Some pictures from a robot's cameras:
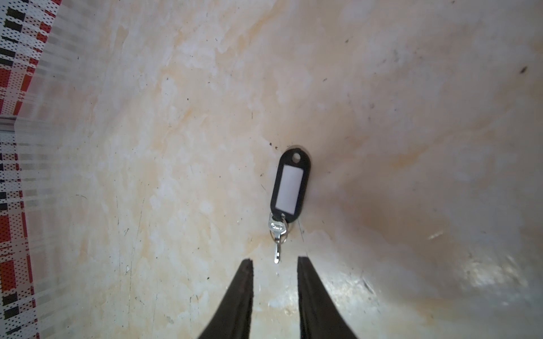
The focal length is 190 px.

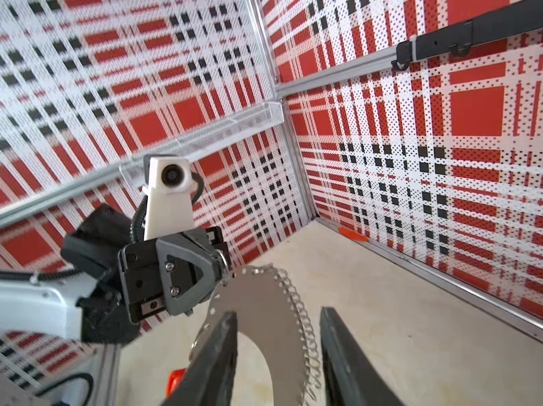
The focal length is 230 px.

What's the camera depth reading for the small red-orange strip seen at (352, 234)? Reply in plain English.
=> Maybe 0.748m.
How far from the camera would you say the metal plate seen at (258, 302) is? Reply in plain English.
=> About 0.163m.
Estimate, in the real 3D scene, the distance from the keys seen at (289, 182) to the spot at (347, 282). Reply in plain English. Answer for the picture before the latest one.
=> Close to 0.067m.
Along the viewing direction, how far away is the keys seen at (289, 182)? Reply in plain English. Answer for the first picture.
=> I'd say 0.130m.
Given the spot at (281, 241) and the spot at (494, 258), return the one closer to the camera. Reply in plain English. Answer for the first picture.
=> That's the spot at (494, 258).
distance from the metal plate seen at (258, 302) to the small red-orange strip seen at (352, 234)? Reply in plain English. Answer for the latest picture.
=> roughly 0.649m
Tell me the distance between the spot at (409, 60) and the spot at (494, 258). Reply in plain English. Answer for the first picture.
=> My estimate is 0.096m.
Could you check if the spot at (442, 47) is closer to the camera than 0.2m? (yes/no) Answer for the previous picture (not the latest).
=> Yes.
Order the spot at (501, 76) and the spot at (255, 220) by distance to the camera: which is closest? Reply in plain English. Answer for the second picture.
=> Pretty sure it's the spot at (501, 76).
